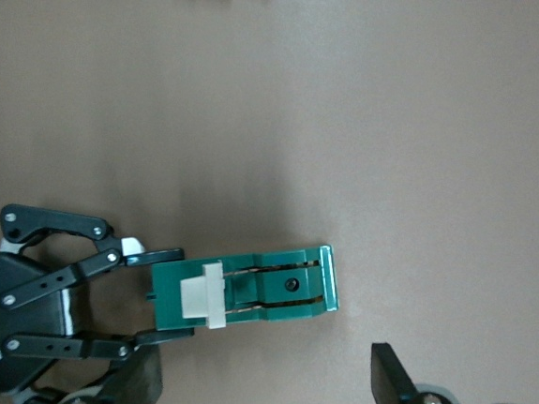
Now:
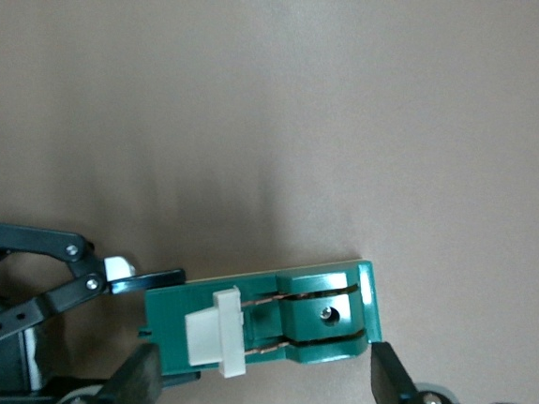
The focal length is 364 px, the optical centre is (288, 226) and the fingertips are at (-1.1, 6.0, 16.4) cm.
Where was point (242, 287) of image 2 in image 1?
[226, 262]
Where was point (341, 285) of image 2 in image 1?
[302, 260]
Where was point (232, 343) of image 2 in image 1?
[215, 303]
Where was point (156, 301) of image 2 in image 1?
[160, 271]
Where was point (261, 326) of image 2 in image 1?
[240, 293]
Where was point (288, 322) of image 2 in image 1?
[260, 290]
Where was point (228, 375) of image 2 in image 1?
[212, 327]
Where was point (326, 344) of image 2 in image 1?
[289, 306]
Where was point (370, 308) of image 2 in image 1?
[329, 282]
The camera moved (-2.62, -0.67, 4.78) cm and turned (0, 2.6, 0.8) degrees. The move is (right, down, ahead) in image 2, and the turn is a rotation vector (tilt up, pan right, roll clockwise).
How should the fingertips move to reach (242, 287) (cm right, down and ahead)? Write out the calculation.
In image 1: (226, 262)
Lens distortion: small
With the camera's turn undone = (226, 262) rotated by (0, -2.6, -0.8) degrees = (209, 263)
Disparity in x = 209 - 242 = -33 px
Pixels from centre = 209 - 288 = -79 px
Depth = (focal length * move right - pixels from centre * move ahead) / disparity = (364 * (-2.62) - (-79) * 4.78) / (-33) = (-953.68 - (-377.62)) / (-33) = -576.06 / (-33) = 17.5 cm
Right of the camera = (x - centre x) * depth / focal length = (242 - 288) * 17.5 / 364 = -2.2 cm
Down from the camera = (y - centre y) * depth / focal length = (287 - 226) * 17.5 / 364 = 2.9 cm
Offset = (right, down, depth) - fingertips = (-2.2, 2.9, 17.5) - (-1.1, 6.0, 16.4) = (-1.1, -3.1, 1.1) cm
Is that point where the fingertips would close? no
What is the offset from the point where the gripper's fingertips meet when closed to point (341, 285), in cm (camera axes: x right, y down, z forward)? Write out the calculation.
In image 1: (302, 260)
Lens distortion: small
With the camera's turn undone = (302, 260) rotated by (0, -2.6, -0.8) degrees = (286, 260)
Disparity in x = 286 - 341 = -55 px
Pixels from centre = 286 - 288 = -2 px
Depth = (focal length * move right - pixels from centre * move ahead) / disparity = (364 * (-2.62) - (-2) * 4.78) / (-55) = (-953.68 - (-9.56)) / (-55) = -944.12 / (-55) = 17.2 cm
Right of the camera = (x - centre x) * depth / focal length = (341 - 288) * 17.2 / 364 = 2.5 cm
Down from the camera = (y - centre y) * depth / focal length = (285 - 226) * 17.2 / 364 = 2.8 cm
Offset = (right, down, depth) - fingertips = (2.5, 2.8, 17.2) - (-1.1, 6.0, 16.4) = (3.6, -3.2, 0.8) cm
Is that point where the fingertips would close? no
